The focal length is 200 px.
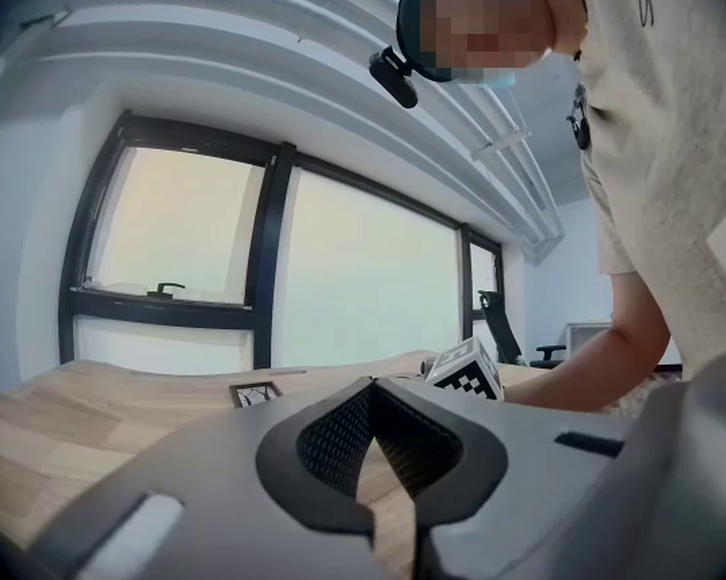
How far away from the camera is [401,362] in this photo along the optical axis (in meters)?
0.801

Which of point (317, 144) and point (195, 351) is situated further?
point (317, 144)

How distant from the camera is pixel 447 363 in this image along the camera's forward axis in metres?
0.217

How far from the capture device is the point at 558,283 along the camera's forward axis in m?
2.274

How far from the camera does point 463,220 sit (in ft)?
5.670

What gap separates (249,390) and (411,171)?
129.4cm

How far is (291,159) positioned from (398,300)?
106.8cm

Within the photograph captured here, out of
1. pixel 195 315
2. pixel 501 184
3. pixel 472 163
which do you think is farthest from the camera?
pixel 501 184

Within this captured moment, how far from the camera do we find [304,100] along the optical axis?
2.318 ft

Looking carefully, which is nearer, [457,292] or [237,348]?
[237,348]

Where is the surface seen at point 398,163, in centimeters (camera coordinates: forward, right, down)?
(104.1, 19.9, -72.5)

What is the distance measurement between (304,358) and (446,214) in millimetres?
1600

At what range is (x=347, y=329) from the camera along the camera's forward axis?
45.83 inches

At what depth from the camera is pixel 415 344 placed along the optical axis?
1.448m

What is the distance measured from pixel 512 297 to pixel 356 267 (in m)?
2.047

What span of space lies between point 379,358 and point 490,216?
156.8cm

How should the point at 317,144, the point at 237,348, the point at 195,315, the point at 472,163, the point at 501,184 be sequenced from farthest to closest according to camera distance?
1. the point at 501,184
2. the point at 472,163
3. the point at 317,144
4. the point at 237,348
5. the point at 195,315

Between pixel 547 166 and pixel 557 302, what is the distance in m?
2.255

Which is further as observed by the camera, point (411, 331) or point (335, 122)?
point (411, 331)

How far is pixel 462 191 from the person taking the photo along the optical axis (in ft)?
4.447

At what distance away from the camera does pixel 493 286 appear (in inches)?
85.81

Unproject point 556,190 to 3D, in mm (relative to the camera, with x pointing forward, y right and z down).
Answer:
(2247, 3026, -1547)

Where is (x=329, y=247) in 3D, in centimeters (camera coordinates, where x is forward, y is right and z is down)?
(113.2, -18.8, -23.9)
